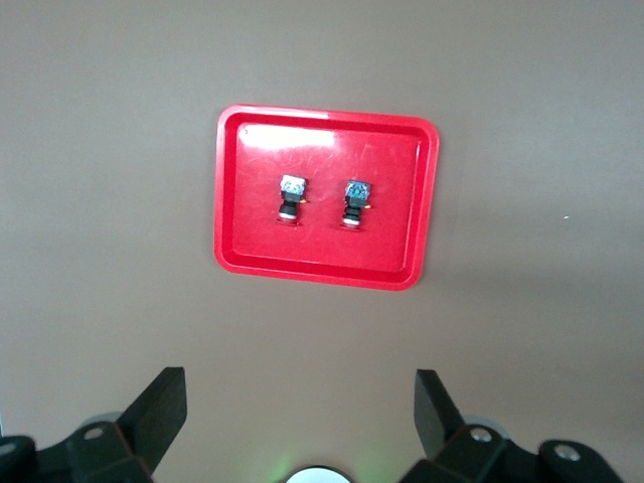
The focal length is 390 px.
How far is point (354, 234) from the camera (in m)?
0.632
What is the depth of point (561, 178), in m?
0.585
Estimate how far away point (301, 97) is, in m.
0.595
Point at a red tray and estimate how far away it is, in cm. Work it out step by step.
Position in the image: (329, 148)
Endpoints: (215, 186), (430, 206)
Size in the image = √((430 - 215)² + (206 - 186)²) = 216 px
True size ≈ 33.1 cm
Depth = focal length · true size / size in the image = 390 · 33.1 / 216 = 59.8 cm
